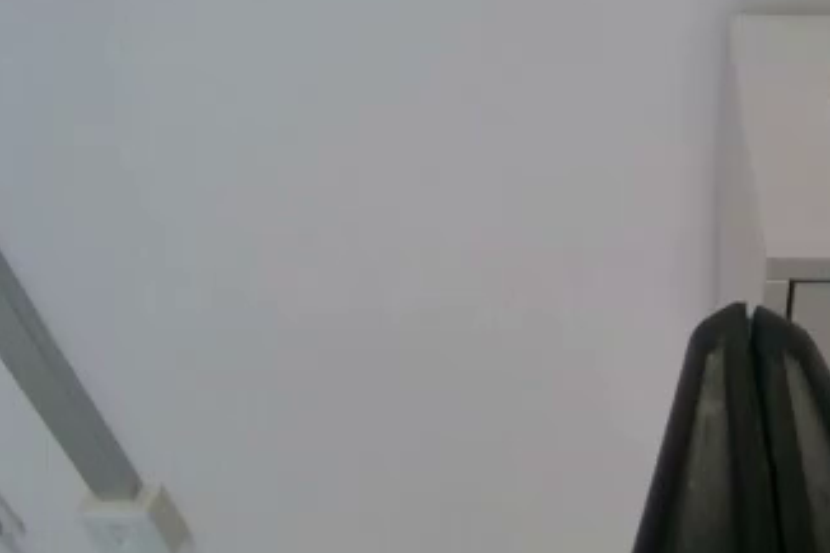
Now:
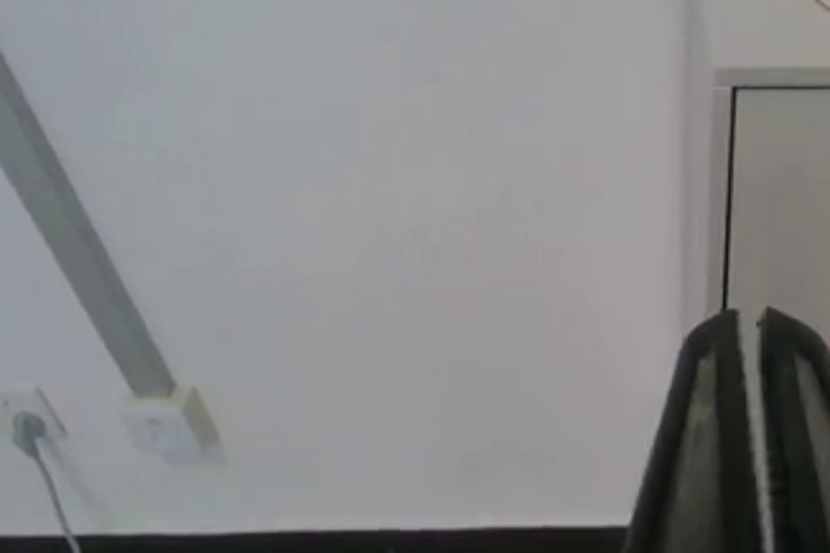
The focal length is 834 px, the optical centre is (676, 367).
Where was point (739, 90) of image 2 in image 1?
[798, 283]
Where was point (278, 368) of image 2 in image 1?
[253, 471]
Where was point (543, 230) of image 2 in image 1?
[550, 337]
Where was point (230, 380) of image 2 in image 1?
[200, 482]
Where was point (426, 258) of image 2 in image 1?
[417, 363]
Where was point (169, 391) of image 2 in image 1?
[134, 492]
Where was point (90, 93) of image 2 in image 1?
[34, 181]
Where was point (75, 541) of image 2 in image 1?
out of view
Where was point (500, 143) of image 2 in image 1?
[502, 244]
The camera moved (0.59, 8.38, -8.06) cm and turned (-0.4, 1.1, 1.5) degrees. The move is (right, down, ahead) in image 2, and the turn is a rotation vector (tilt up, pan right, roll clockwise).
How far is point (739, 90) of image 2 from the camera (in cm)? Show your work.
Match in image 1: (798, 283)
Lens distortion: small
Corrected for the turn = (798, 283) rotated by (0.4, -1.1, -1.5) degrees = (779, 274)
Parallax in y = 274 - 90 = 184 px
Pixels from centre = 274 - 367 = -93 px
Depth = (focal length * move down - pixels from centre * move ahead) / parallax = (834 * 8.38 - (-93) * (-8.06)) / 184 = (6988.92 - 749.58) / 184 = 6239.34 / 184 = 33.9 cm
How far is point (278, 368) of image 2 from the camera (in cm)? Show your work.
Match in image 1: (253, 471)
Lens distortion: small
Corrected for the turn = (253, 471) rotated by (0.4, -1.1, -1.5) degrees = (236, 477)
Parallax in y = 477 - 368 = 109 px
Pixels from centre = 477 - 367 = 110 px
Depth = (focal length * move down - pixels from centre * move ahead) / parallax = (834 * 8.38 - 110 * (-8.06)) / 109 = (6988.92 - (-886.6)) / 109 = 7875.52 / 109 = 72.3 cm
